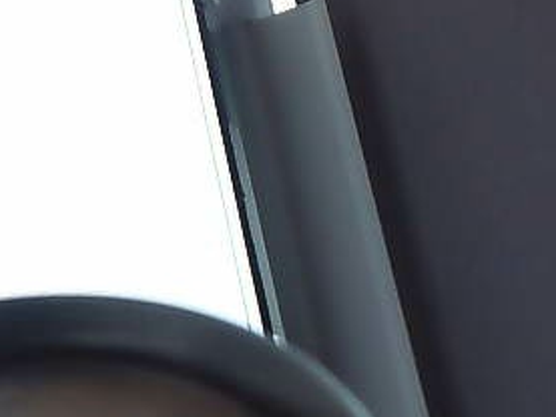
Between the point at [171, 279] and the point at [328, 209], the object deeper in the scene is the point at [328, 209].
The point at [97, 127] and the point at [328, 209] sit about 20.7 cm from each other.
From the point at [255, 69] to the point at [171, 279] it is 23.0 cm.
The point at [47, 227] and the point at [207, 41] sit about 24.1 cm from each other.
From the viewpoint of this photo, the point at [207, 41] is 56.6 cm away.
